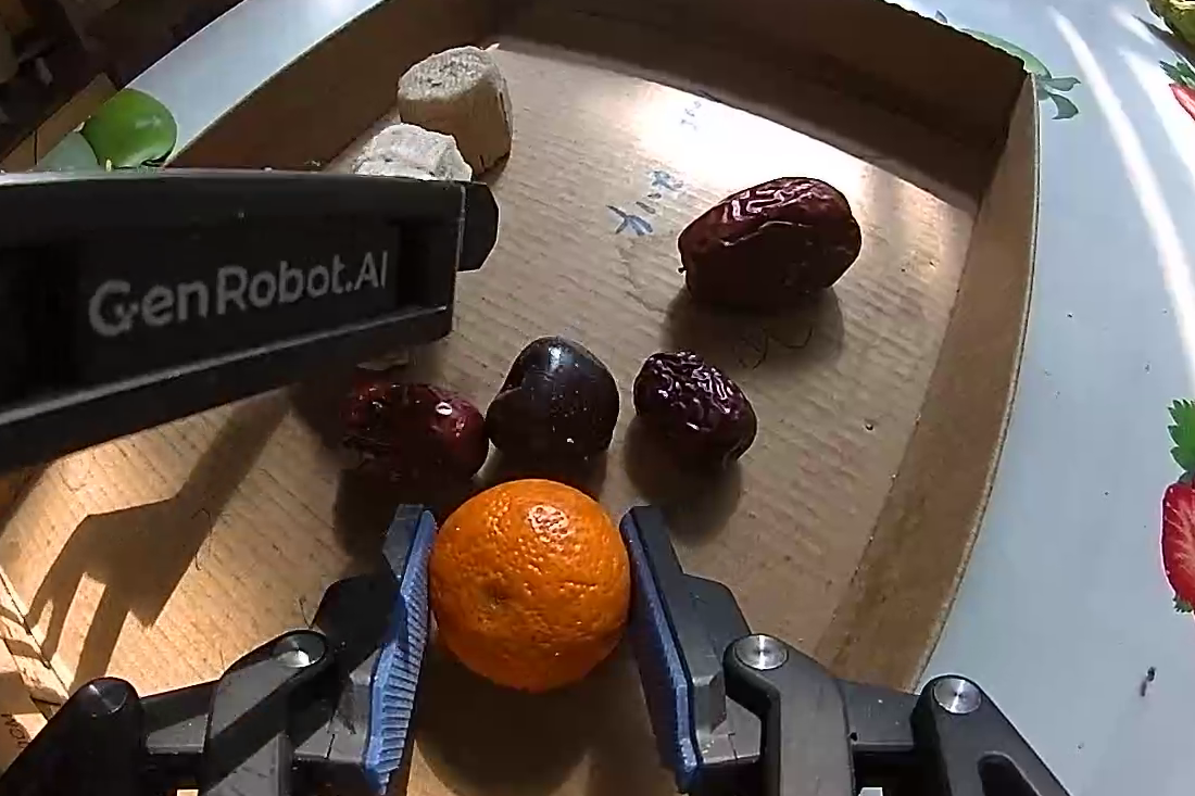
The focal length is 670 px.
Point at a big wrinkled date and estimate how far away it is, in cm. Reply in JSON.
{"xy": [767, 240], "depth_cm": 14.0}
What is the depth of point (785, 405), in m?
0.142
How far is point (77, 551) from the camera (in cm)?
14.3
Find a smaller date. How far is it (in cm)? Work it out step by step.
Location: (695, 403)
Edges: (641, 366), (741, 454)
Span in pixels = sqrt((741 - 641)^2 + (454 - 366)^2) = 133 px
Real span ≈ 2.7 cm
Depth = focal length * real span / span in pixels = 670 * 2.7 / 133 = 13.6 cm
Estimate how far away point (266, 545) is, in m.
0.139
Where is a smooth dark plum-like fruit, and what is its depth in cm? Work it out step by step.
Location: (554, 403)
Edges: (539, 458), (573, 343)
Span in pixels = sqrt((573 - 539)^2 + (458 - 343)^2) = 120 px
Real span ≈ 2.4 cm
Depth = focal length * real span / span in pixels = 670 * 2.4 / 120 = 13.4 cm
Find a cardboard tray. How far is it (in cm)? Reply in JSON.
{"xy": [994, 254], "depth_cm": 13.5}
